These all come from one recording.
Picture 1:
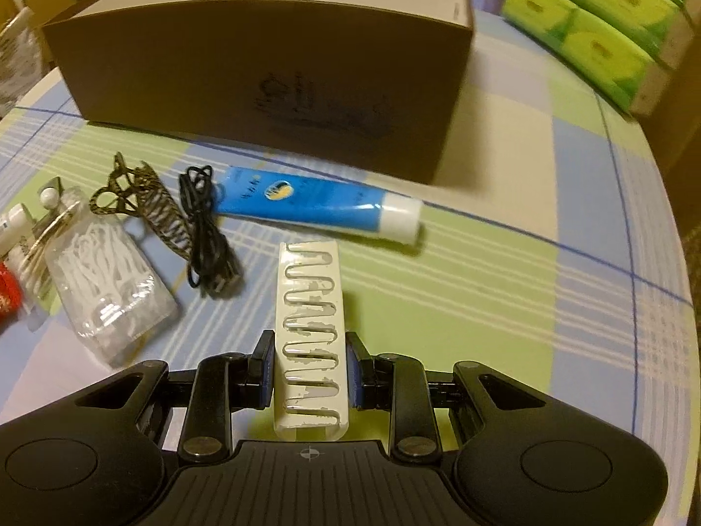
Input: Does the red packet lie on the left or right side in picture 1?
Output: Left.
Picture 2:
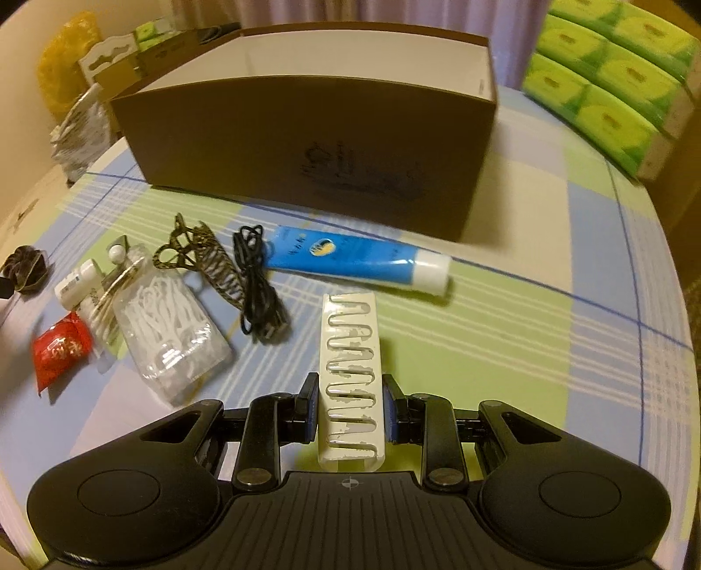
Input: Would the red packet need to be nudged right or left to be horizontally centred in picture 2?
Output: Right.
